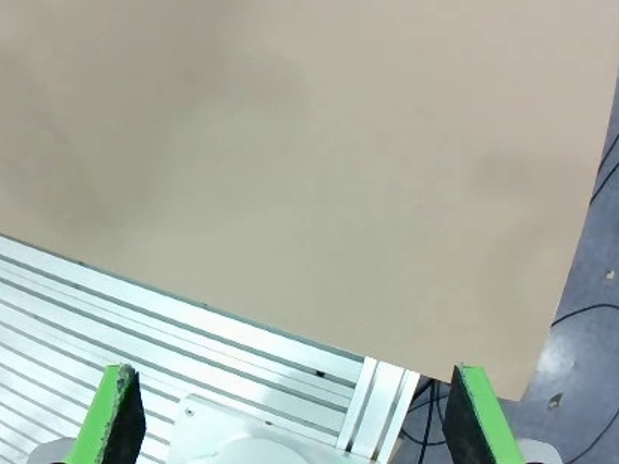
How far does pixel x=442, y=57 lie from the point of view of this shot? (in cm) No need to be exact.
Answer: Roughly 38 cm from the viewpoint.
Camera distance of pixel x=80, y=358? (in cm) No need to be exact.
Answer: It's about 62 cm away.
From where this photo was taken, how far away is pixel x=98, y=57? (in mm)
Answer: About 434 mm from the camera.
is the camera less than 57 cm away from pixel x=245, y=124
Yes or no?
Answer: yes
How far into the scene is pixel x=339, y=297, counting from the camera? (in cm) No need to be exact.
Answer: Maybe 40 cm.
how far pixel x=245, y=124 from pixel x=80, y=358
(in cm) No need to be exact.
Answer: It's about 40 cm.
